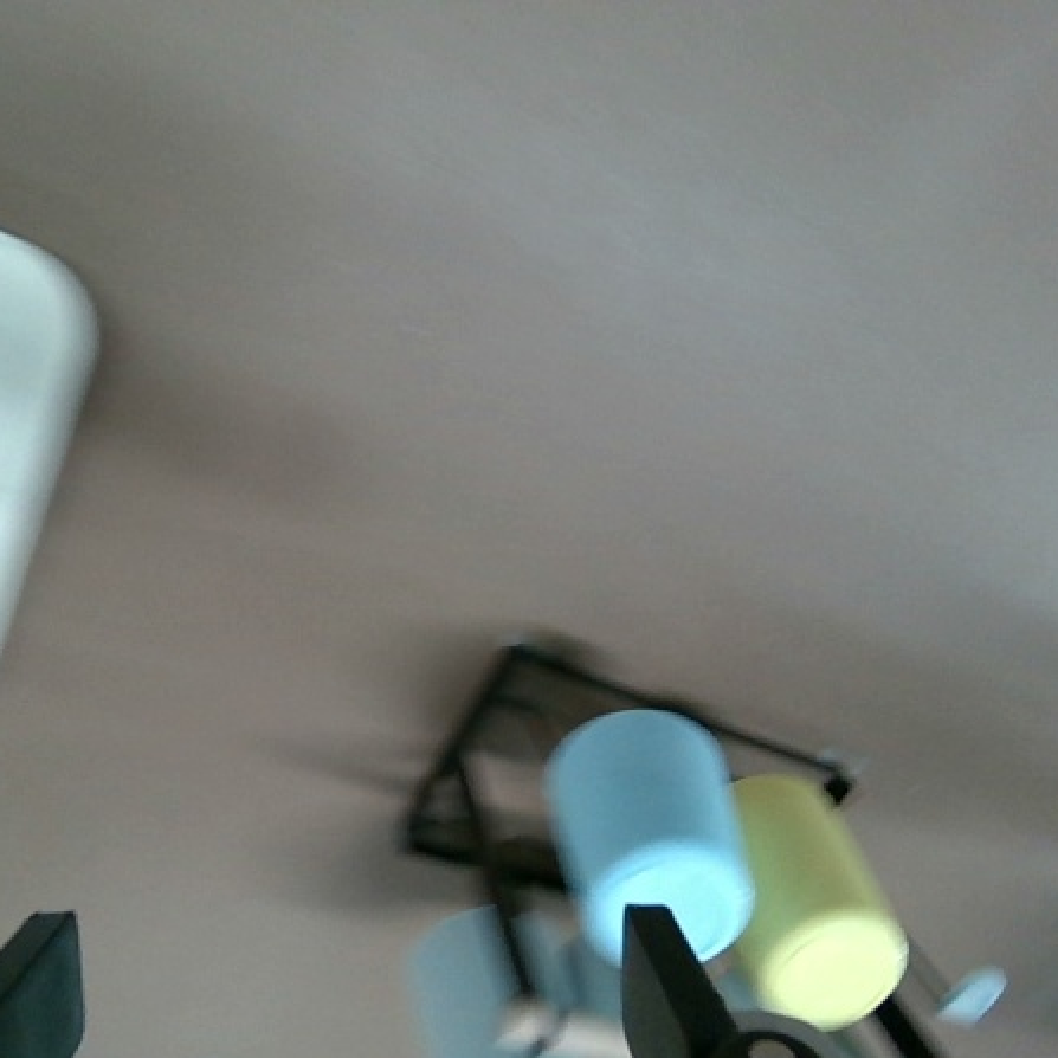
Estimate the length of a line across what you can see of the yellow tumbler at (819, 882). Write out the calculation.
Real size ≈ 9.4 cm
Endpoints: (817, 1025), (821, 791)
Size in the image = √((821 − 817)² + (1025 − 791)²) = 234 px
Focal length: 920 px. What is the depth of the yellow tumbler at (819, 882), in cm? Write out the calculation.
Depth = focal length × real size ÷ size in the image = 920 × 9.4 ÷ 234 = 37.0 cm
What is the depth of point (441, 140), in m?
0.354
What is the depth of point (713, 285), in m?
0.396
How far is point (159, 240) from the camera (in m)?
0.355
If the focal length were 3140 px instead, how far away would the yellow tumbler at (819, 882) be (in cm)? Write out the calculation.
Depth = focal length × real size ÷ size in the image = 3140 × 9.4 ÷ 234 = 126.1 cm
